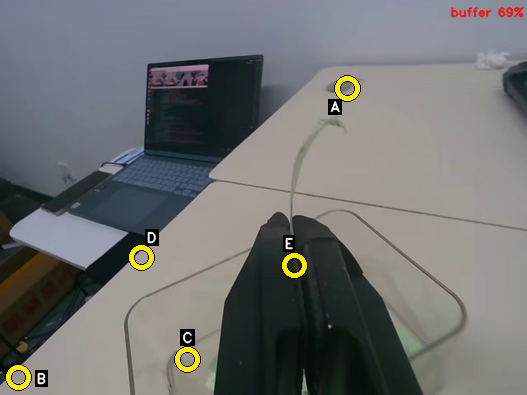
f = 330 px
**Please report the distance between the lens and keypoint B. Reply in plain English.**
Approximately 22.6 centimetres.

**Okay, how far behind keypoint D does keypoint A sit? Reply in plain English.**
24.7 centimetres farther.

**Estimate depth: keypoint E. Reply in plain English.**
6.9 centimetres or so.

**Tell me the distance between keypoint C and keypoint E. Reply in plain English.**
It's about 19.0 centimetres.

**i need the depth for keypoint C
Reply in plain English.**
Approximately 22.1 centimetres.

